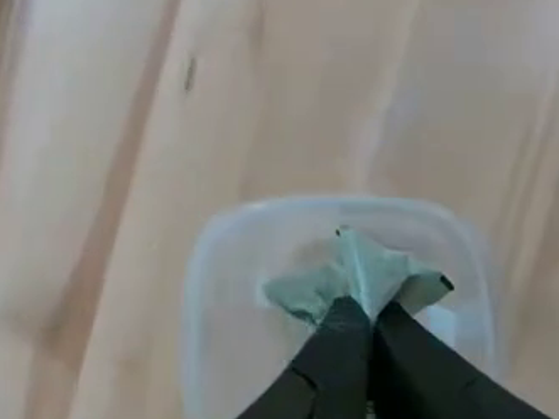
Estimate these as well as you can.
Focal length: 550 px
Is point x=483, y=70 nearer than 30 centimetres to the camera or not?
yes
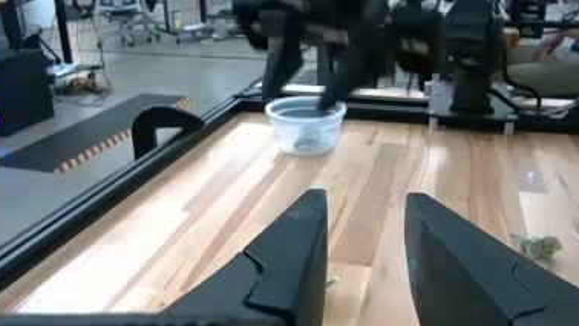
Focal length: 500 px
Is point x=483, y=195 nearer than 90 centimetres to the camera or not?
yes
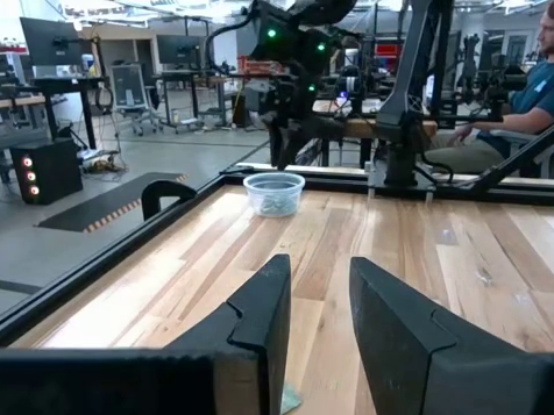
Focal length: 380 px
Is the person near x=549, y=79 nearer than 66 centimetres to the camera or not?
no
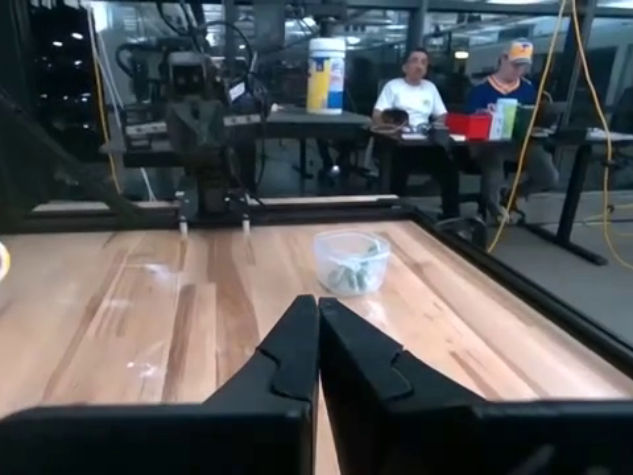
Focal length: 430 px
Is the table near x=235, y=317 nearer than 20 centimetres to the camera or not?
no
